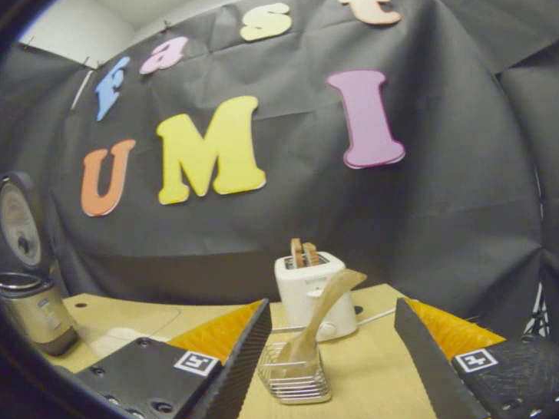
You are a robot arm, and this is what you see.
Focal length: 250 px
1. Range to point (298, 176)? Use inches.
25.6 in
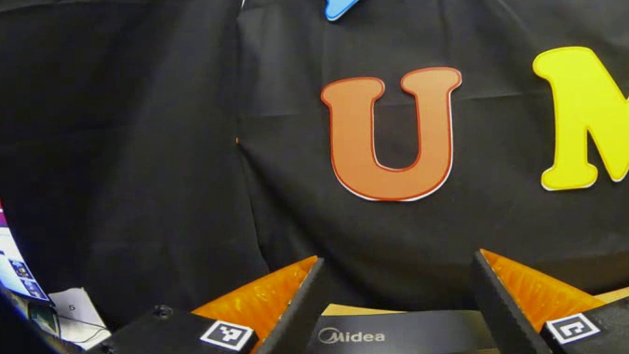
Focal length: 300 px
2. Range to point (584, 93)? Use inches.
12.5 in
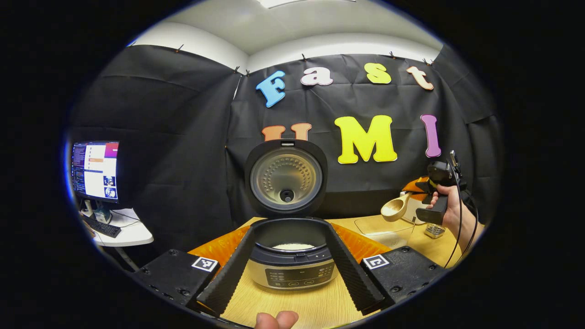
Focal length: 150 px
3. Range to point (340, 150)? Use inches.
29.6 in
